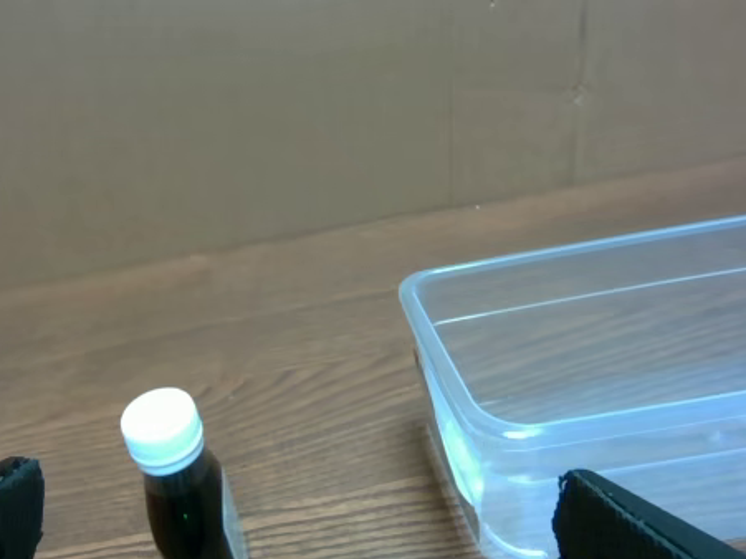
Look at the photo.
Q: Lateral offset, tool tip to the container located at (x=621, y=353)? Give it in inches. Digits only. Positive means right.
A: +8.7
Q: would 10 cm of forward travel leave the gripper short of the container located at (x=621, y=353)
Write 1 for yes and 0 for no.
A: 1
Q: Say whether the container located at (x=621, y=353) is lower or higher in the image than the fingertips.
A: higher
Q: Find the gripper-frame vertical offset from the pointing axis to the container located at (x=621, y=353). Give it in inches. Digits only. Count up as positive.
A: -4.8
